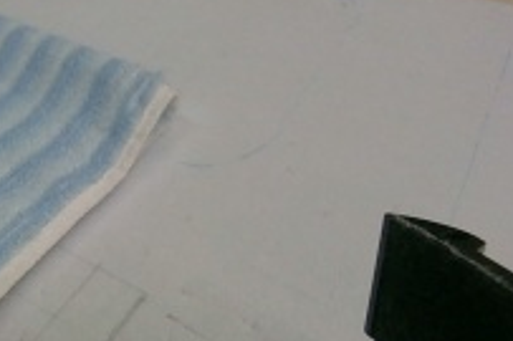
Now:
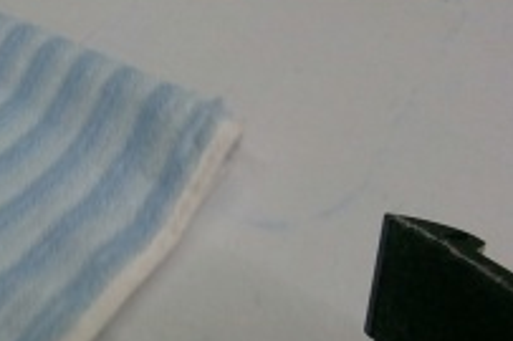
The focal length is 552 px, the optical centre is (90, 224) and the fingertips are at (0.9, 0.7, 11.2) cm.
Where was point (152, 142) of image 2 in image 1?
[104, 103]
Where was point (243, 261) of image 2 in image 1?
[178, 189]
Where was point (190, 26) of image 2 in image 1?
[136, 19]
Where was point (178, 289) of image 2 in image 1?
[124, 209]
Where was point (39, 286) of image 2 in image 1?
[8, 205]
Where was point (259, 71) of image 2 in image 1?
[191, 53]
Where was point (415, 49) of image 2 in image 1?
[319, 40]
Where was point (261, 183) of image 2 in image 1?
[192, 135]
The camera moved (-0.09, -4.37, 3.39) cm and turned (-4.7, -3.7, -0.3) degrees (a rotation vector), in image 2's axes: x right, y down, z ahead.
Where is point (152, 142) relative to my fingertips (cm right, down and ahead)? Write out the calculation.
Match in image 1: (104, 103)
Lens distortion: small
Corrected for the turn = (104, 103) rotated by (4.7, 3.7, 0.3) degrees = (141, 54)
Parallax in y = 54 − 142 = -88 px
Pixels from centre = 54 − 224 = -170 px
Depth = (focal length × move down − pixels from centre × move ahead) / parallax = (552 × (-4.37) − (-170) × 3.39) / (-88) = (-2412.24 − (-576.3)) / (-88) = -1835.94 / (-88) = 20.9 cm
Right of the camera = (x − centre x) × depth / focal length = (152 − 90) × 20.9 / 552 = 2.3 cm
Down from the camera = (y − centre y) × depth / focal length = (142 − 224) × 20.9 / 552 = -3.1 cm
From the fingertips = (right, down, depth) − fingertips = (2.3, -3.1, 20.9) − (0.9, 0.7, 11.2) = (1.4, -3.8, 9.7) cm
Between the fingers? no
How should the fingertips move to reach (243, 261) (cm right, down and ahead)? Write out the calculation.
Match in image 1: (178, 189)
Lens distortion: small
Corrected for the turn = (178, 189) rotated by (4.7, 3.7, 0.3) degrees = (216, 143)
Parallax in y = 143 − 261 = -118 px
Pixels from centre = 143 − 224 = -81 px
Depth = (focal length × move down − pixels from centre × move ahead) / parallax = (552 × (-4.37) − (-81) × 3.39) / (-118) = (-2412.24 − (-274.59)) / (-118) = -2137.65 / (-118) = 18.1 cm
Right of the camera = (x − centre x) × depth / focal length = (243 − 90) × 18.1 / 552 = 5.0 cm
Down from the camera = (y − centre y) × depth / focal length = (261 − 224) × 18.1 / 552 = 1.2 cm
From the fingertips = (right, down, depth) − fingertips = (5.0, 1.2, 18.1) − (0.9, 0.7, 11.2) = (4.1, 0.5, 6.9) cm
Between the fingers? no
